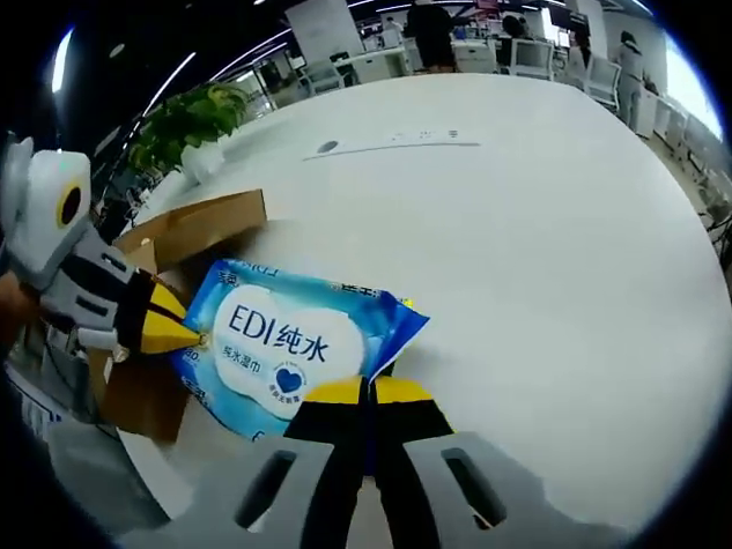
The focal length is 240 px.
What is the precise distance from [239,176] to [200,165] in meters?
0.230

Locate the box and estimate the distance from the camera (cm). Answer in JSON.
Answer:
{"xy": [193, 228], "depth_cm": 18.0}

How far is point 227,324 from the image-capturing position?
14.9 cm

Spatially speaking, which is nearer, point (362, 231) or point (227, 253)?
point (362, 231)

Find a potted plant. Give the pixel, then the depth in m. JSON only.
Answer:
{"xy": [187, 124], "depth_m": 0.410}

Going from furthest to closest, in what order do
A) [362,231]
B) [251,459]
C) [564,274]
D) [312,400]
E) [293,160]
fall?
[293,160], [362,231], [564,274], [312,400], [251,459]

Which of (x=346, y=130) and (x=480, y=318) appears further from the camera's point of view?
(x=346, y=130)

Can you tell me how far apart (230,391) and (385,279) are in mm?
142

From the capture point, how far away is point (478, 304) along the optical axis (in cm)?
15.7

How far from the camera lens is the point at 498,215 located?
0.641ft

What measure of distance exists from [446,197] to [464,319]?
5.18 inches

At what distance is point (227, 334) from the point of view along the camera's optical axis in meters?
0.145

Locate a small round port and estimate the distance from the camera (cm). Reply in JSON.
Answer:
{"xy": [328, 148], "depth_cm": 38.0}

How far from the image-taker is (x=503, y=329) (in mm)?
141

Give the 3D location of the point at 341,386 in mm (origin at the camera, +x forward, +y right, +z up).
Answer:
(97, -10, -48)

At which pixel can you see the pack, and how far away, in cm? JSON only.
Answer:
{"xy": [286, 343], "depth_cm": 13.6}

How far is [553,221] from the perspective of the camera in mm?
173

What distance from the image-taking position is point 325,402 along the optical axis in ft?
0.274

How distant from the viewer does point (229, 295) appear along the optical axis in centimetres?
16.1

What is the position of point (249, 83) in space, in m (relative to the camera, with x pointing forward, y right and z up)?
(4.016, -2.836, 4.585)

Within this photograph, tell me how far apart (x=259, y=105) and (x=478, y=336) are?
6.162m
